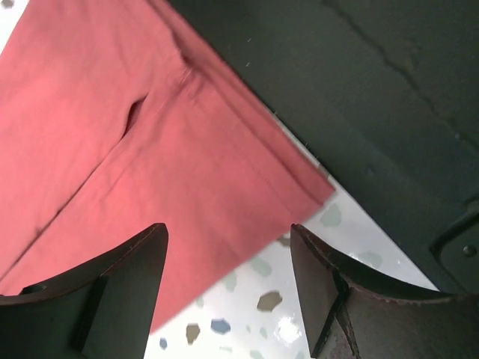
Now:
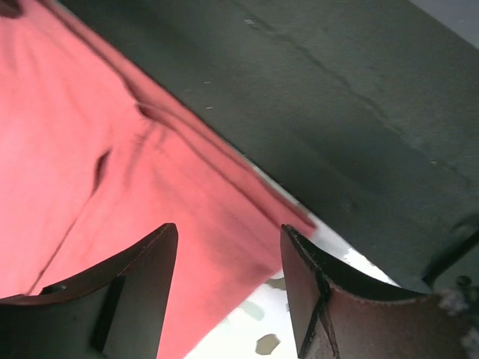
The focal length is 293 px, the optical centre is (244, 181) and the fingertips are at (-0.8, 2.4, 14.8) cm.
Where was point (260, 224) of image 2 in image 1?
[281, 180]
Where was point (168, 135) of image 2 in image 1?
[205, 87]
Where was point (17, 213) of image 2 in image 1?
[44, 151]
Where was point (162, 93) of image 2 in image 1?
[205, 46]
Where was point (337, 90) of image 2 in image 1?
[373, 58]
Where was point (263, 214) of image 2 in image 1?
[286, 170]
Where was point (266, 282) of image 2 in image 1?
[277, 239]
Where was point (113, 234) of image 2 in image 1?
[135, 179]
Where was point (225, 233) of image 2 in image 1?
[246, 186]
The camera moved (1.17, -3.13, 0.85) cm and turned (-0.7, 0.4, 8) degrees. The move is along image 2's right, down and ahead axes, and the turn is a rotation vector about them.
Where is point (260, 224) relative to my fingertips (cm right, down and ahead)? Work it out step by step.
In image 1: (281, 180)
Lens distortion: small
Without the rotation = (281, 180) rotated by (0.7, -0.4, -8) degrees = (278, 171)
Shift in y = 171 − 224 = -53 px
Pixels from centre = 171 − 181 = -10 px
Depth = (focal length × move down − pixels from centre × move ahead) ÷ shift = (293 × (-3.13) − (-10) × 0.85) ÷ (-53) = (-917.09 − (-8.5)) ÷ (-53) = -908.59 ÷ (-53) = 17.1 cm
Right of the camera = (x − centre x) × depth ÷ focal length = (260 − 244) × 17.1 ÷ 293 = 0.9 cm
Down from the camera = (y − centre y) × depth ÷ focal length = (224 − 181) × 17.1 ÷ 293 = 2.5 cm
Offset = (right, down, depth) − fingertips = (0.9, 2.5, 17.1) − (-0.8, 2.4, 14.8) = (1.7, 0.1, 2.3) cm
Would the fingertips close on that exact spot? maybe
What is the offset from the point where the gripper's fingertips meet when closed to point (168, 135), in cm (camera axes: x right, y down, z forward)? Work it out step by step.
In image 1: (205, 87)
Lens distortion: small
Without the rotation = (205, 87) rotated by (0.7, -0.4, -8) degrees = (190, 89)
Shift in y = 89 − 135 = -46 px
Pixels from centre = 89 − 181 = -92 px
Depth = (focal length × move down − pixels from centre × move ahead) ÷ shift = (293 × (-3.13) − (-92) × 0.85) ÷ (-46) = (-917.09 − (-78.2)) ÷ (-46) = -838.89 ÷ (-46) = 18.2 cm
Right of the camera = (x − centre x) × depth ÷ focal length = (168 − 244) × 18.2 ÷ 293 = -4.7 cm
Down from the camera = (y − centre y) × depth ÷ focal length = (135 − 181) × 18.2 ÷ 293 = -2.9 cm
Offset = (right, down, depth) − fingertips = (-4.7, -2.9, 18.2) − (-0.8, 2.4, 14.8) = (-3.9, -5.3, 3.4) cm
Would the fingertips close on that exact spot? no
